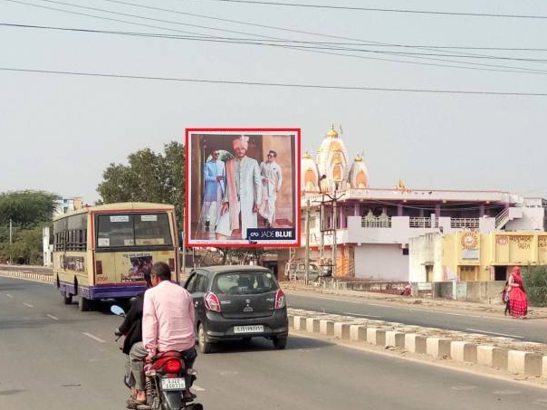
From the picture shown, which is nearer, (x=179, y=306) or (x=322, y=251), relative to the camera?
(x=179, y=306)

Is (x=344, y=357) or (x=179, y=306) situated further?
(x=344, y=357)

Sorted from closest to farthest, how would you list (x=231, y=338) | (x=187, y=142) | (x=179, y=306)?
1. (x=179, y=306)
2. (x=231, y=338)
3. (x=187, y=142)

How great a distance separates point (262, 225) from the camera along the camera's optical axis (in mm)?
34535

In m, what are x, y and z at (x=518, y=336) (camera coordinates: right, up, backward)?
(5.75, -3.09, -20.27)

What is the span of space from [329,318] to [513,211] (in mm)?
47742

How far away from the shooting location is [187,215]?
1334 inches

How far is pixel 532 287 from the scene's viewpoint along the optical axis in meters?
39.4

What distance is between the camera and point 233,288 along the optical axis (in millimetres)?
15933

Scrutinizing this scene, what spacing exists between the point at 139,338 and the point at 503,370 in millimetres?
7041

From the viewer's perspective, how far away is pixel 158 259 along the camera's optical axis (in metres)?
25.8

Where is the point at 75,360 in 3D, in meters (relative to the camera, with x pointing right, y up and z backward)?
(-3.48, -2.74, -14.87)

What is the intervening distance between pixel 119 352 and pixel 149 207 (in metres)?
10.0

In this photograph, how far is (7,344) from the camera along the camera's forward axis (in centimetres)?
1797

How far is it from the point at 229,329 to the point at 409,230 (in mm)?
49339

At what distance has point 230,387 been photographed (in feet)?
37.9

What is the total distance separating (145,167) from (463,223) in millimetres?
25250

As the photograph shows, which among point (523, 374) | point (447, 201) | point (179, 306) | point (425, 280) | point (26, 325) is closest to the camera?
point (179, 306)

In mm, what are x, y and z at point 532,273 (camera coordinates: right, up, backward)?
(11868, -3153, -39539)

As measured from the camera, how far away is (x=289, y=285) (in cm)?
5317

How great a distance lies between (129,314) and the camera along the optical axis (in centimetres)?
868

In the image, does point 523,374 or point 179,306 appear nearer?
point 179,306

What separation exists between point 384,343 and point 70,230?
15.5m
